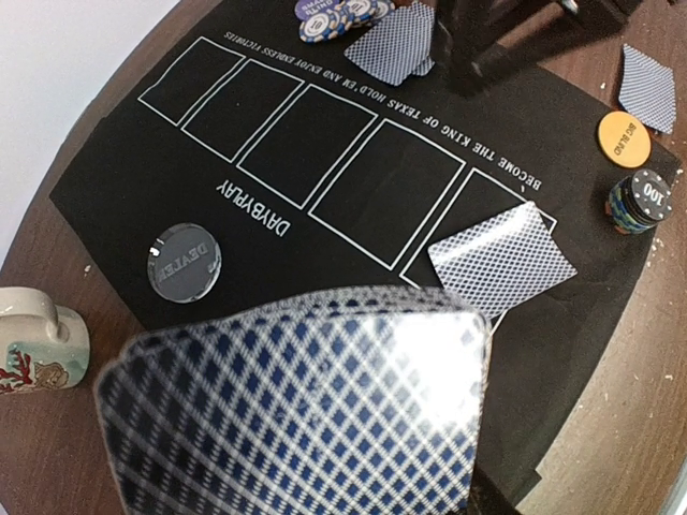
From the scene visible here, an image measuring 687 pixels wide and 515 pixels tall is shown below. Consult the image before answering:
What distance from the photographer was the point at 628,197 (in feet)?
0.628

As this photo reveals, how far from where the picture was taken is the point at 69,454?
23.6 cm

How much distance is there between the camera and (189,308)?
24.5cm

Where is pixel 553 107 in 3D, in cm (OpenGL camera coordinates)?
(16.2, 13.0, -24.3)

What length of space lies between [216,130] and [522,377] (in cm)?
30.1

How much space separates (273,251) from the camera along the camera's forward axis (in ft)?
0.813

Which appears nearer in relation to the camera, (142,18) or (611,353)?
(611,353)

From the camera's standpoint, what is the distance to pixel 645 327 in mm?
199

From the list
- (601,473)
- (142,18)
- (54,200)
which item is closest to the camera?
(601,473)

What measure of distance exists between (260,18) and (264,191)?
0.702ft

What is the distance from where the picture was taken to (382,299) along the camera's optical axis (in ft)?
0.206

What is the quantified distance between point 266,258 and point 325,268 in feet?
0.143

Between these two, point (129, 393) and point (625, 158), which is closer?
point (129, 393)

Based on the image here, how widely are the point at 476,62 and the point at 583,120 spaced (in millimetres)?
173

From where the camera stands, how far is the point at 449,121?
25.2 cm

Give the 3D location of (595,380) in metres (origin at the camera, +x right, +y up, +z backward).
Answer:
(0.163, -0.076, -0.198)

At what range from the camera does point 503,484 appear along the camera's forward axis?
7.17 inches

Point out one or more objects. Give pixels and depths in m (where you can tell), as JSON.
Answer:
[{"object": "orange button", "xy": [626, 138], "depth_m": 0.220}, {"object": "clear dealer disc", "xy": [181, 261]}, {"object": "white mug", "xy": [38, 349]}, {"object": "fanned deck", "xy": [301, 418], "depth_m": 0.051}]
